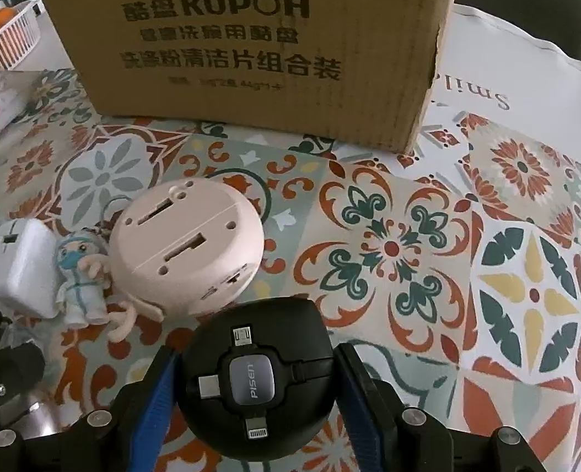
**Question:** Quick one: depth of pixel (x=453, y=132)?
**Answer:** 22 centimeters

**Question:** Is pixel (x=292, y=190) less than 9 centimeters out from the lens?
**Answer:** nope

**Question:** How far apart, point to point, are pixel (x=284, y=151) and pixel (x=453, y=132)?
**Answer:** 12 centimeters

